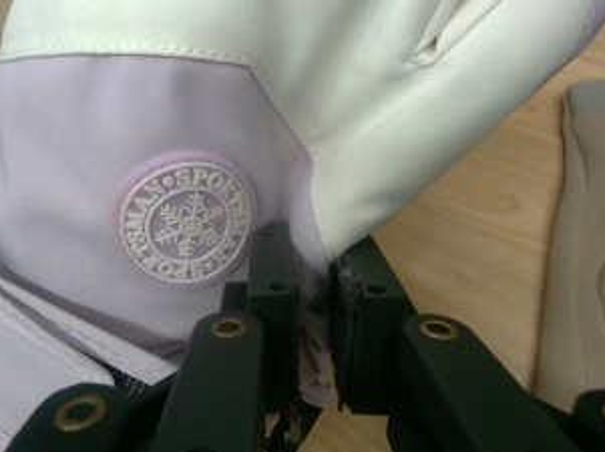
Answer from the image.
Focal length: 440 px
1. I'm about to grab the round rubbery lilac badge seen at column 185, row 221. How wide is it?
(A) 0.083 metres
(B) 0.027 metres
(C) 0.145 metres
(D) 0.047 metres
(B) 0.027 metres
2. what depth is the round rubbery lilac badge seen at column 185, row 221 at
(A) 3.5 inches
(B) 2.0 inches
(A) 3.5 inches
